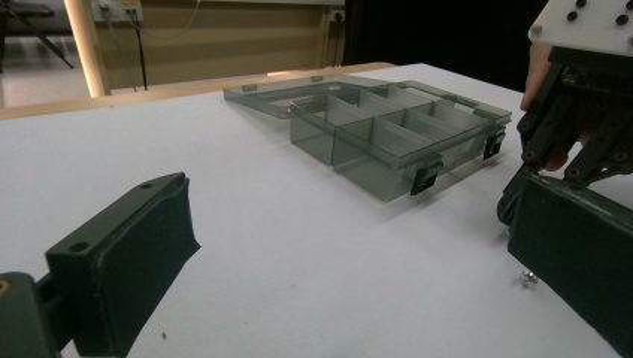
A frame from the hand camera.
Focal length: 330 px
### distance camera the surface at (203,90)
Around 48.7 cm.

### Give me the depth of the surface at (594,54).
Around 17.0 cm.

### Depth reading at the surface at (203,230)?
Around 21.0 cm.

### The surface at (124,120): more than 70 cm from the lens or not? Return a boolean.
False

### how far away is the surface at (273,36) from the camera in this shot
Around 175.2 cm.

